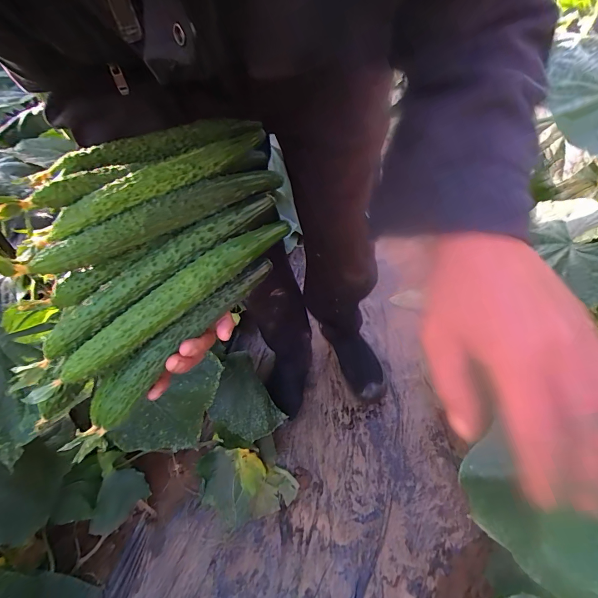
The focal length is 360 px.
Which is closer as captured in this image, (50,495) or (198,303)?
(198,303)

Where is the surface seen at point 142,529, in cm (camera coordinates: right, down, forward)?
(-33.8, 49.8, 78.6)

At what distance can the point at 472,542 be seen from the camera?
726 mm

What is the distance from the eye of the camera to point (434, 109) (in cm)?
26.9

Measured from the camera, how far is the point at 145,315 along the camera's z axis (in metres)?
0.330

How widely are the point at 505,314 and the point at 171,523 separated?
0.844 m

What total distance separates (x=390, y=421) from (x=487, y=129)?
79.0 centimetres

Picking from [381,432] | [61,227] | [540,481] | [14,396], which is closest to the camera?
[540,481]

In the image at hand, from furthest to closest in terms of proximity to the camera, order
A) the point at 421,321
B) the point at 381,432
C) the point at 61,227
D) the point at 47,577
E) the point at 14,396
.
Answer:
the point at 421,321 > the point at 381,432 > the point at 47,577 > the point at 14,396 > the point at 61,227

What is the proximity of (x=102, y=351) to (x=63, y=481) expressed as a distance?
23.85 inches

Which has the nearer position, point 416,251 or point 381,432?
point 381,432

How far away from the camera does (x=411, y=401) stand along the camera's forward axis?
0.935 metres

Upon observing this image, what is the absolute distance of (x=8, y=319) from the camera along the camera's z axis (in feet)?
1.813

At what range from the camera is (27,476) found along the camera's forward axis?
657 millimetres

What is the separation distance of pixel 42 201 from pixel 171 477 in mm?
731

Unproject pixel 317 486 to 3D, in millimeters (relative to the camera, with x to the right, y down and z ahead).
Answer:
(42, 432, 836)

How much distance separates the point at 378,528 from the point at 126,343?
0.692 m

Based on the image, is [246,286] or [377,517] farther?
[377,517]

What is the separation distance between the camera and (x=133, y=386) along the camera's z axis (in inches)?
13.44

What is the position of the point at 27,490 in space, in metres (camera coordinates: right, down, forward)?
(-0.477, 0.337, 0.638)

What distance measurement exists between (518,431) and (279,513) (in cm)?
73.2

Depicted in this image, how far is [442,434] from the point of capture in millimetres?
879

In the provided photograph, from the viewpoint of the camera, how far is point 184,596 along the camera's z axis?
71.2 centimetres
